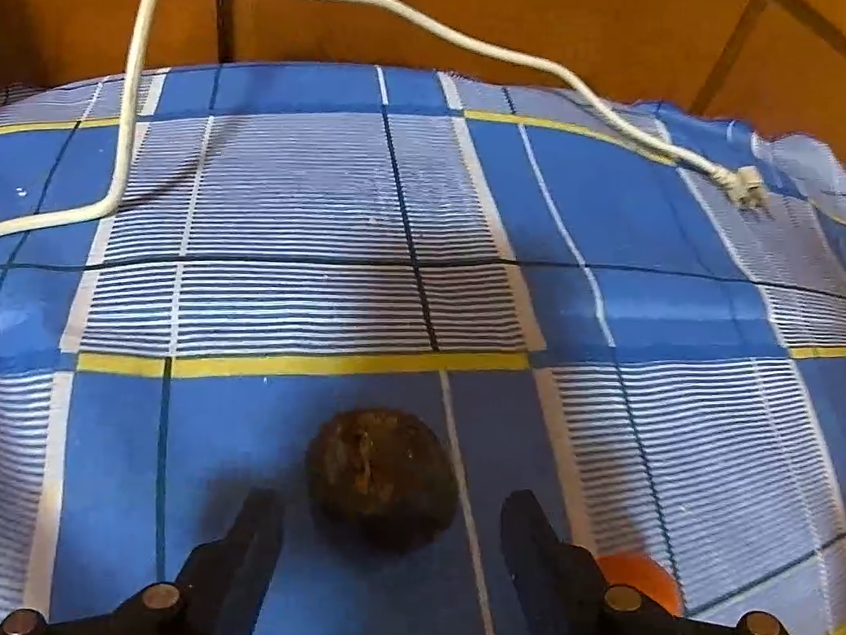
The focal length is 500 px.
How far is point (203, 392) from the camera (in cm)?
15.8
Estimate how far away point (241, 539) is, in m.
0.093
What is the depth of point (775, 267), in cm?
25.9
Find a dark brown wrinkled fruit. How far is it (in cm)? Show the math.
Pixel: (382, 477)
Edge pixels: (308, 480), (455, 480)
Apparent span = 455 − 308 = 147 px
True span ≈ 4.2 cm
Depth = focal length × true span ÷ apparent span = 500 × 4.2 ÷ 147 = 14.3 cm
